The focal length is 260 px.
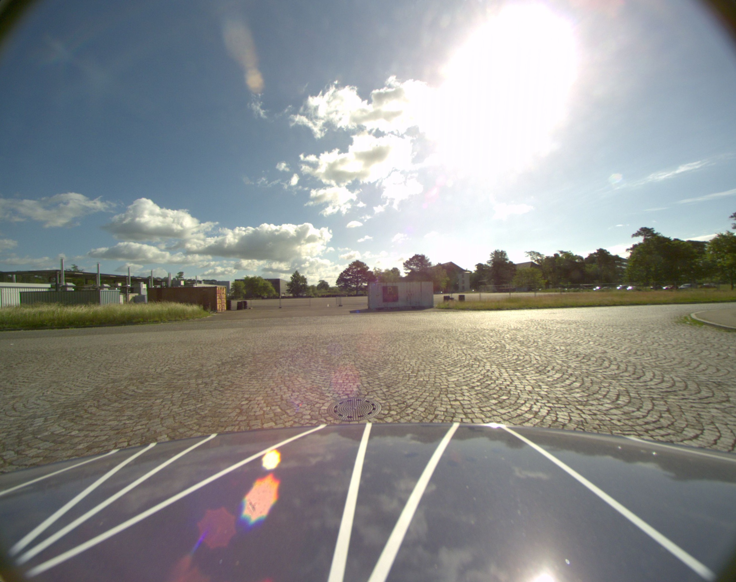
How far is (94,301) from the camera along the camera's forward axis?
2375 cm

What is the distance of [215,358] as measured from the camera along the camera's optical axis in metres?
7.01

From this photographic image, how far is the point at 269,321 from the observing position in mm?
16965

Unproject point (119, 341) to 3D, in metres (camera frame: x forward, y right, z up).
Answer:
(10.46, -10.11, -1.91)

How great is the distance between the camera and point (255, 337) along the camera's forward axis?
10.2m

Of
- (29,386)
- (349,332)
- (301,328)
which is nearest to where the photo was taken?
(29,386)

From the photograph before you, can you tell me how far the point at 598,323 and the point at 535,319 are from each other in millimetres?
2653

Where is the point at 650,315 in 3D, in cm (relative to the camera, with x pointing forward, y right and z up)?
(1555, 1691, -132)

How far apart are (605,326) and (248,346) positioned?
573 inches

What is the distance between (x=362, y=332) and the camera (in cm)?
1087

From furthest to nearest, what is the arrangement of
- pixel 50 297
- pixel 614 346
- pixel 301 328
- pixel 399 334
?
pixel 50 297 > pixel 301 328 > pixel 399 334 > pixel 614 346

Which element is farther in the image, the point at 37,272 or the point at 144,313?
the point at 37,272

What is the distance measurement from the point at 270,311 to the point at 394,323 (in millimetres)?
16428

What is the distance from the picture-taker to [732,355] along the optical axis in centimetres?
619

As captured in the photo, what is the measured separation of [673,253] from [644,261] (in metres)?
5.59

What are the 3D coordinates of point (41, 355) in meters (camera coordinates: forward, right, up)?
(8.27, -10.51, -1.95)

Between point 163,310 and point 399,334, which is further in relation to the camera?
point 163,310

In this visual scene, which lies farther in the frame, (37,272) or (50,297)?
(37,272)

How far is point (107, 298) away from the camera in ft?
80.3

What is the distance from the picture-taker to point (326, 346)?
325 inches

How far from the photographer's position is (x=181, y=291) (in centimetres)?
2467

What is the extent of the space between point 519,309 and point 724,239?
2116 inches

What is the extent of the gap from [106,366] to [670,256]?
8004cm
